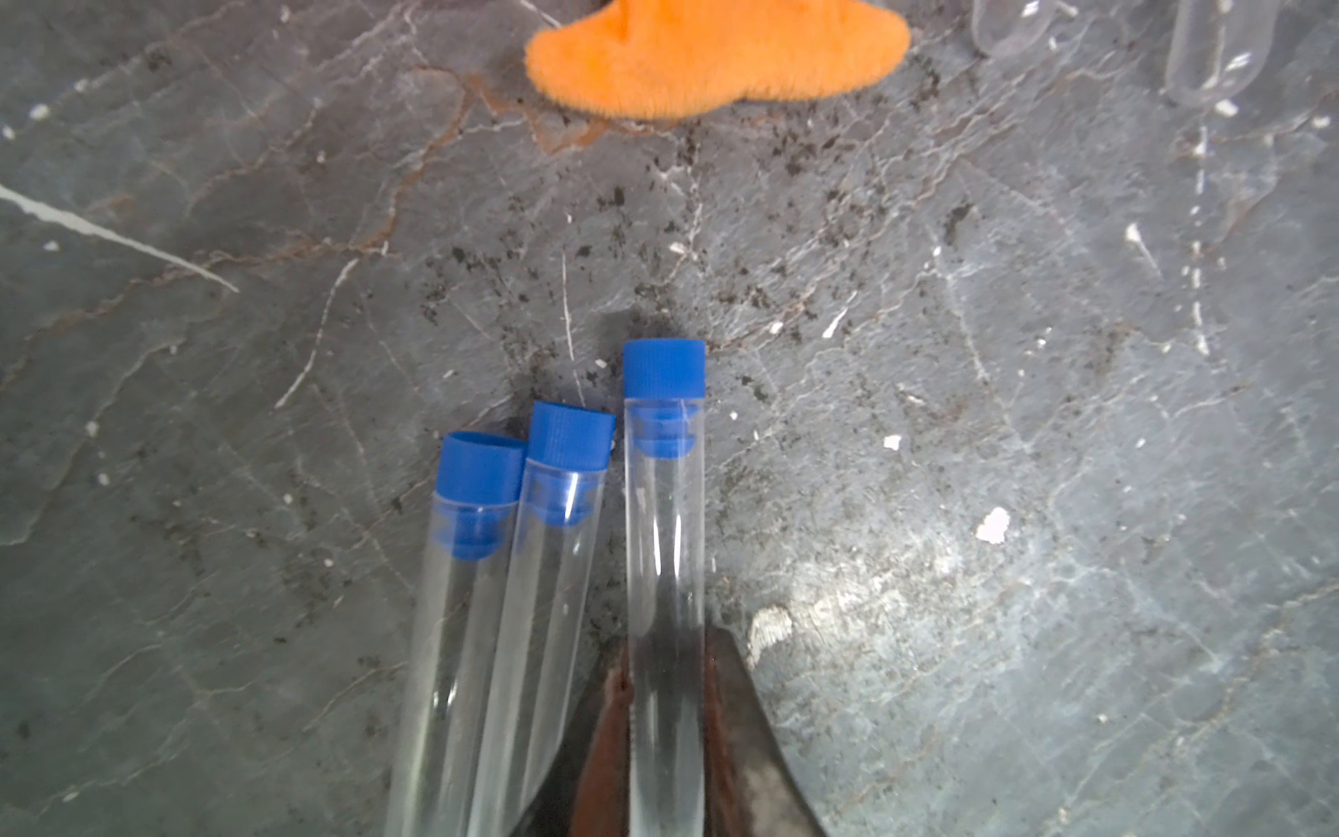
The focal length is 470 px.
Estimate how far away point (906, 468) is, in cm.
9.8
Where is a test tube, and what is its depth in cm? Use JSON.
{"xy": [481, 463], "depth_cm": 8.6}
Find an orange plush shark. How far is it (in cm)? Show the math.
Location: (653, 59)
Endpoints: (526, 59), (901, 59)
Size in pixels = 901 - 526 = 375 px
True size ≈ 6.9 cm
Depth = focal length * true size / size in pixels = 470 * 6.9 / 375 = 8.6 cm
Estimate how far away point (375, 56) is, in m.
0.095
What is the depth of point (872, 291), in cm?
9.8
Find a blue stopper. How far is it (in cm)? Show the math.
Location: (662, 364)
Endpoints: (623, 368), (705, 368)
Size in pixels = 705 - 623 = 82 px
True size ≈ 1.6 cm
Depth = focal length * true size / size in pixels = 470 * 1.6 / 82 = 9.2 cm
